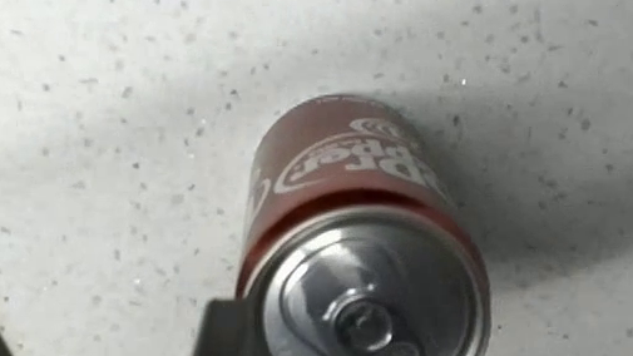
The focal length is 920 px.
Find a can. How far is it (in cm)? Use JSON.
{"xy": [364, 282], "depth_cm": 18.6}
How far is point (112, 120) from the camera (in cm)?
27.7
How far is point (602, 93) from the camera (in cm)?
28.3
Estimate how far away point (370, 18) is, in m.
0.27
